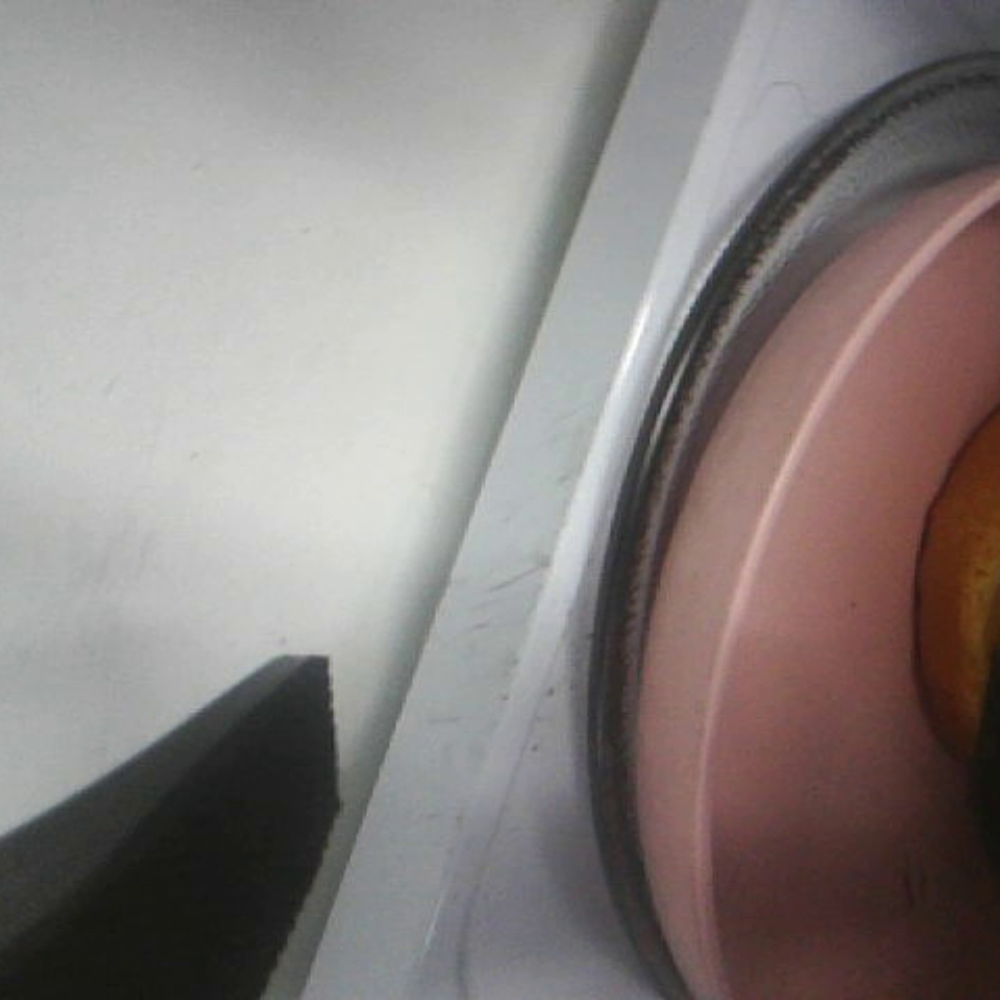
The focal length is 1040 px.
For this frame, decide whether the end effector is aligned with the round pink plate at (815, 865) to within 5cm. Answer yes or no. no
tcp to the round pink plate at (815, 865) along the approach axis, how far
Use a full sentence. Along the gripper's pointing direction, the round pink plate at (815, 865) lies ahead of the fingertips by 3.4in.
